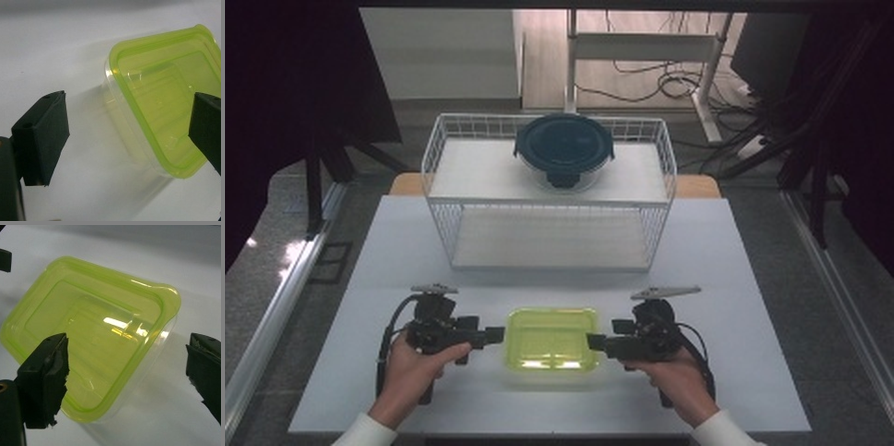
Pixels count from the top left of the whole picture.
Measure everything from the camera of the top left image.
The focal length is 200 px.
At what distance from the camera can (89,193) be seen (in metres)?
0.152

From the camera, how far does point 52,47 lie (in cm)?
18.0

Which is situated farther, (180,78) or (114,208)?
(180,78)

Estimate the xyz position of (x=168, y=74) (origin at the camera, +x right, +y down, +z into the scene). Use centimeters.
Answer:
(6.8, -4.2, 23.0)

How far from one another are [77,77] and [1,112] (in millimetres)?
69

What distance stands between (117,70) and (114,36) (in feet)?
0.317

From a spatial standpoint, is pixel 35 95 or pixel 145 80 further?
pixel 145 80

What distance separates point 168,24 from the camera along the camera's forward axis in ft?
0.905

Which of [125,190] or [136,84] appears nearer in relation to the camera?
[125,190]

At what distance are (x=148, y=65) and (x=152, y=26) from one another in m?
0.074

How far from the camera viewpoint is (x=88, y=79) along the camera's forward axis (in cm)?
18.6

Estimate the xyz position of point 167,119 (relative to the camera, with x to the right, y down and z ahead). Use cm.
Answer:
(6.0, 0.9, 21.1)

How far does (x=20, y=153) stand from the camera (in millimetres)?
74

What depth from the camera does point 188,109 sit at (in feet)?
0.759

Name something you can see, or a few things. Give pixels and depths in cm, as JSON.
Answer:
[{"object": "container", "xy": [179, 99], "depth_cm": 22.8}]

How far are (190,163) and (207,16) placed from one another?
0.991 ft

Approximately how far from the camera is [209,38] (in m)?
0.217

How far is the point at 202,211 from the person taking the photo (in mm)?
196
